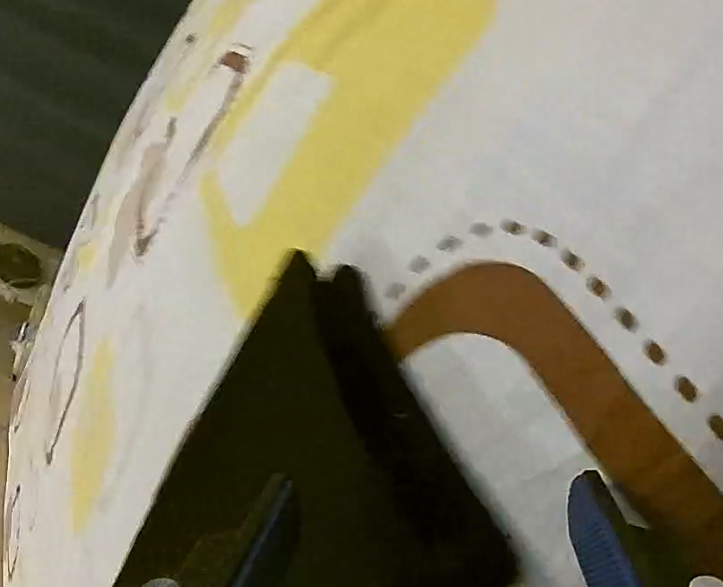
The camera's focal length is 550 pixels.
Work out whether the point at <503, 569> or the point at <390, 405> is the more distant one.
The point at <390, 405>
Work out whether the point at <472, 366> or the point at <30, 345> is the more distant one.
The point at <30, 345>
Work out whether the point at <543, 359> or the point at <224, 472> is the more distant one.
The point at <224, 472>
